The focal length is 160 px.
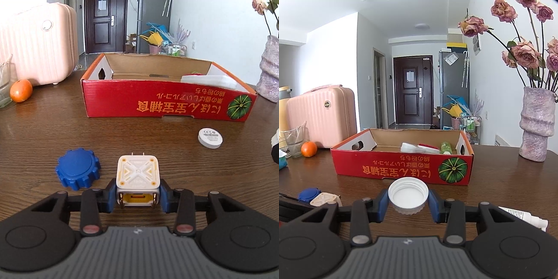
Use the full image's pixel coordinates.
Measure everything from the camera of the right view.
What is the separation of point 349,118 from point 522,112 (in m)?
0.634

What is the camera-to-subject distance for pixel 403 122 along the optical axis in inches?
194.87

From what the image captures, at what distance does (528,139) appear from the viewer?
0.447 metres

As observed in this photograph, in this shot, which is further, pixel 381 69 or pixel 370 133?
pixel 381 69

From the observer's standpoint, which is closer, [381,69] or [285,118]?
[285,118]

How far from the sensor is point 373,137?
0.565m

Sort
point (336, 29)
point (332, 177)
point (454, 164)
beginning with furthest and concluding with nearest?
1. point (336, 29)
2. point (332, 177)
3. point (454, 164)

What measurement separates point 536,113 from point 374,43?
12.141 ft

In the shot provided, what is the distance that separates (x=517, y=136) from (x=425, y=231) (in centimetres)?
104.7

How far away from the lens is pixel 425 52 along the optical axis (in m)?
4.228

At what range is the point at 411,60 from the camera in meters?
4.378

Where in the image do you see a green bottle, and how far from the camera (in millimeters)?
[445, 147], 468 millimeters

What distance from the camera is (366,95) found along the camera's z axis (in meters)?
3.016

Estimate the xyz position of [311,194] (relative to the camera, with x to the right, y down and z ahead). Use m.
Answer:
(-0.212, 0.103, 0.250)

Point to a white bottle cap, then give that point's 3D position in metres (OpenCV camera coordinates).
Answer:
(408, 195), at (-0.009, 0.048, 0.131)

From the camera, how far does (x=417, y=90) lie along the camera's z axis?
182.56 inches

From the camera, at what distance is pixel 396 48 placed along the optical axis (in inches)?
168.08

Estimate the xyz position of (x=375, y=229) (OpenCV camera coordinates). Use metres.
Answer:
(-0.064, 0.133, 0.204)

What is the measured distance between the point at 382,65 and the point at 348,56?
153.5 centimetres
